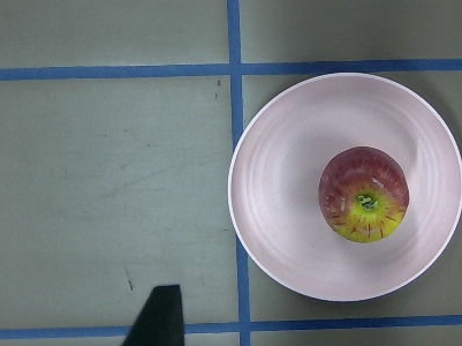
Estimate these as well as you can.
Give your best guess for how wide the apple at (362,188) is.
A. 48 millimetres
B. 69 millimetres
B. 69 millimetres
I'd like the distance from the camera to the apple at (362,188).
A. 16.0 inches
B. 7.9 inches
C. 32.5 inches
A. 16.0 inches
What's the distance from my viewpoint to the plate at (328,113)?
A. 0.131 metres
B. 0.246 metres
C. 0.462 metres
C. 0.462 metres
